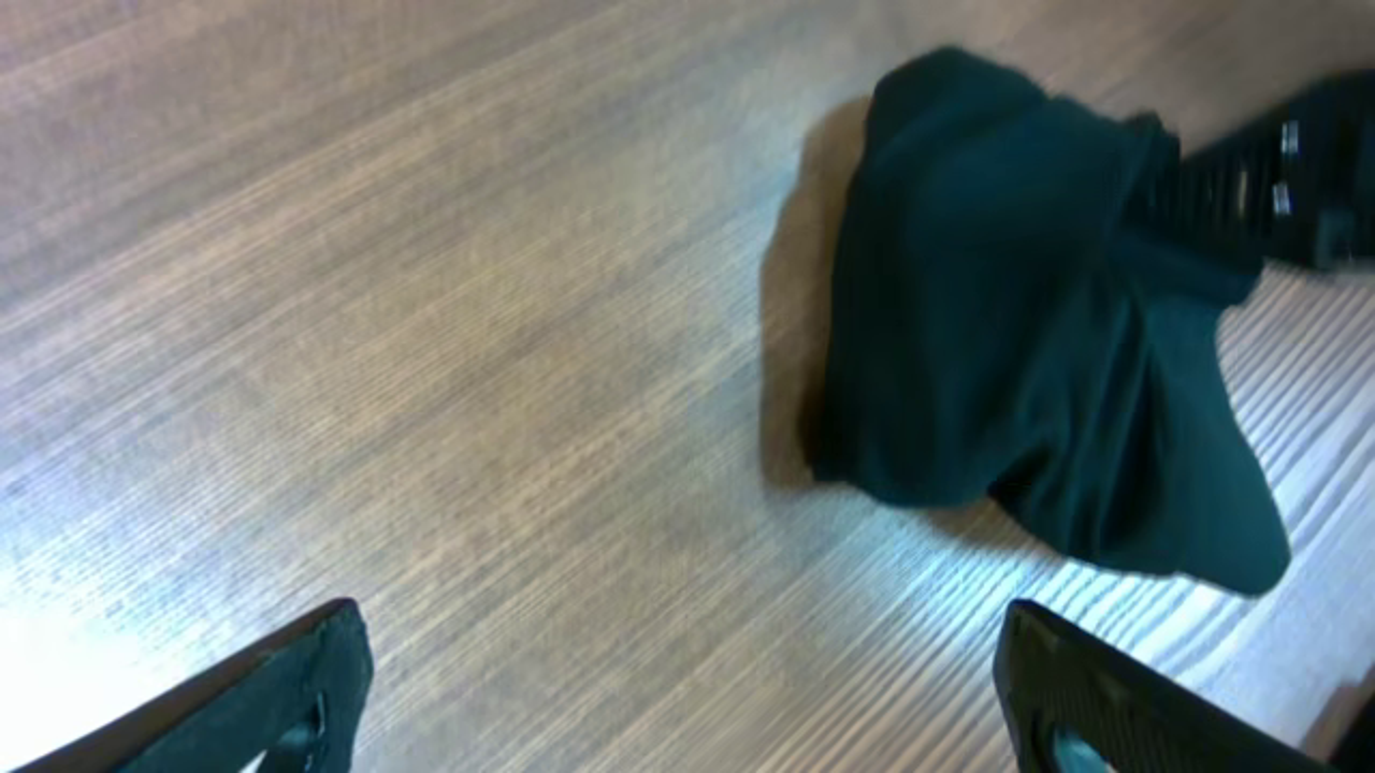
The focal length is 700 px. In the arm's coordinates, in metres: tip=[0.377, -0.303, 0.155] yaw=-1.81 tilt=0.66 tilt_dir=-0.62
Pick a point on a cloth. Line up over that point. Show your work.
Cloth: pixel (1028, 389)
Spot straight below the gripper: (558, 545)
Error right in the picture ≈ 0.164 m
Error up in the picture ≈ 0.058 m
Picture right, in the arm's axes = (cos(yaw), sin(yaw)) = (cos(-1.81), sin(-1.81)) = (-0.237, -0.972)
Picture up, in the arm's axes = (-sin(yaw), cos(yaw)) = (0.972, -0.237)
Move = error right × picture right + error up × picture up = 0.164 × (-0.237, -0.972) + 0.058 × (0.972, -0.237) = (0.018, -0.173) m
New position = tip + move = (0.377, -0.303) + (0.018, -0.173) = (0.395, -0.476) m
Distance to move = √(0.018² + (-0.173)²) = 0.174 m
Lined up to begin with (within 0.02 m)? 0.174 ≥ 0.02, so no
